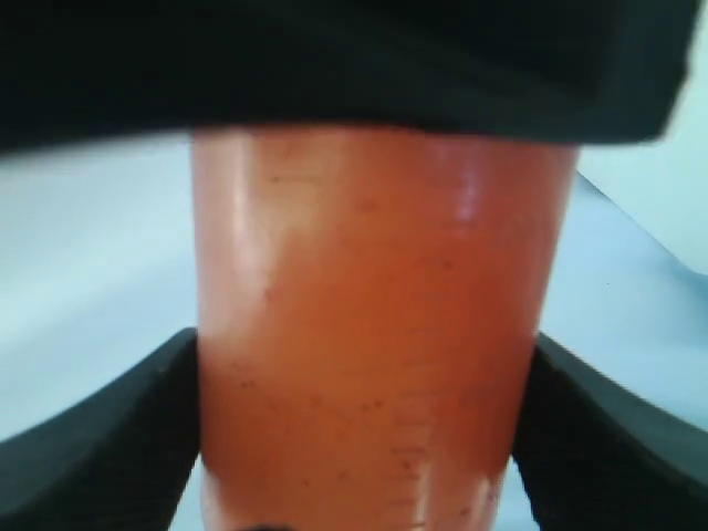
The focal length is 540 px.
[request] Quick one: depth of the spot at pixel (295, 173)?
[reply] approx. 78 millimeters
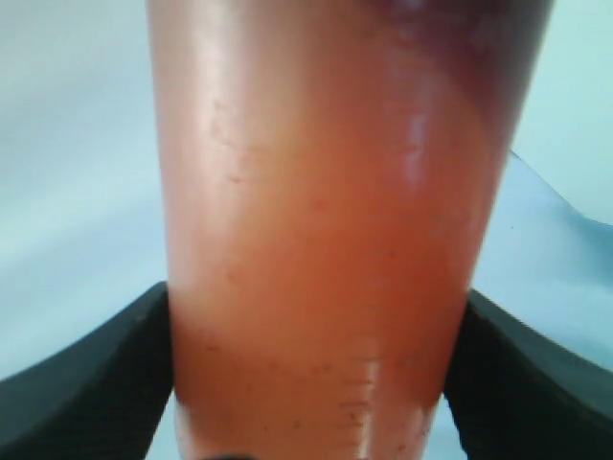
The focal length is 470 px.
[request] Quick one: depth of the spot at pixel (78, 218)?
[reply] approx. 469 millimeters
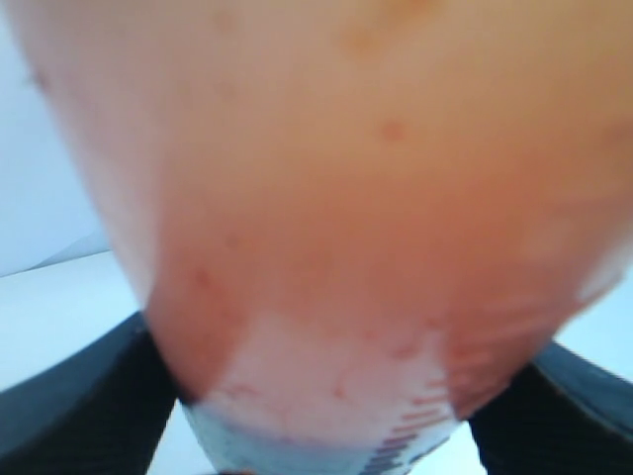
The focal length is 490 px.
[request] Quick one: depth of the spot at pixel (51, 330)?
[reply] approx. 524 millimeters
